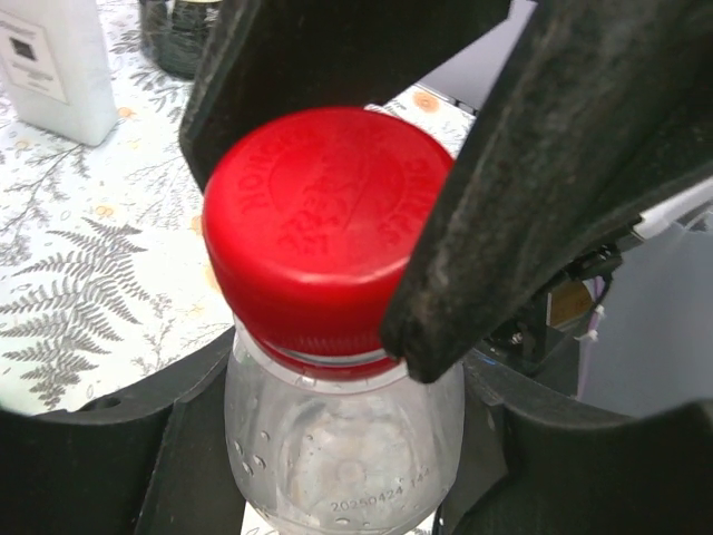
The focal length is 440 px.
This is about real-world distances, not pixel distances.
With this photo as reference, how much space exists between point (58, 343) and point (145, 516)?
315 mm

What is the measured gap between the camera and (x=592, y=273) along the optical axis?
15.17 inches

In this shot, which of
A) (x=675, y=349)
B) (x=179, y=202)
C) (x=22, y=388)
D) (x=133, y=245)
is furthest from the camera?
(x=675, y=349)

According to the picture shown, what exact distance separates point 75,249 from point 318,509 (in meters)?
0.35

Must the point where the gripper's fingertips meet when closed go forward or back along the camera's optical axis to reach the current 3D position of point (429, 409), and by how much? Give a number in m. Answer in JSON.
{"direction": "back", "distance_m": 0.069}

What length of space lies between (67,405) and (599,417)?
0.34m

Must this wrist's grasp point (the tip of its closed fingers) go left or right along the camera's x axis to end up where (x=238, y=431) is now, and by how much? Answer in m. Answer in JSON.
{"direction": "left", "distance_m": 0.022}

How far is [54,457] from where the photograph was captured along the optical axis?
0.155 feet

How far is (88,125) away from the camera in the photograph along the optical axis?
379 millimetres

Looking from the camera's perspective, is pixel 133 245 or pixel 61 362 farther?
pixel 133 245

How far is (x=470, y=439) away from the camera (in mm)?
88

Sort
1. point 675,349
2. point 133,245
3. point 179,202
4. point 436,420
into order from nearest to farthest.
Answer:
point 436,420, point 133,245, point 179,202, point 675,349

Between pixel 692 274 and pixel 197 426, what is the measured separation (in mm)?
728

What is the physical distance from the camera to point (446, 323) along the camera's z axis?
0.04 metres

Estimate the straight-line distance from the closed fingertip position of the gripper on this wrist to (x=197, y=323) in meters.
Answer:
0.24

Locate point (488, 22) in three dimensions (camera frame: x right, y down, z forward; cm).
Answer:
(2.7, -4.8, 8.3)

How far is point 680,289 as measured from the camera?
0.58 m

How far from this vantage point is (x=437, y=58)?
0.08 meters

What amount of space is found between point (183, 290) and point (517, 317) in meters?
0.34

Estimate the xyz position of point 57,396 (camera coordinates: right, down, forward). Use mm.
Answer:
(-206, 88, 307)

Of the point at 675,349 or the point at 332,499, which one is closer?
the point at 332,499

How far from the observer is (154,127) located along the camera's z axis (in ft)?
1.42

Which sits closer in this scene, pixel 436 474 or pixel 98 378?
pixel 436 474

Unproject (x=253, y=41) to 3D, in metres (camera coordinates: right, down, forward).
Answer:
(-0.011, -0.027, 0.051)

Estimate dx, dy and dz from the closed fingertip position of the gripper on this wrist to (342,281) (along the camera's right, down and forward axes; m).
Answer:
(0.001, -0.017, -0.106)

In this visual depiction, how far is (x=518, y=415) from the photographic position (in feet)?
0.22

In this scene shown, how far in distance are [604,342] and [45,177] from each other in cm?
59.1
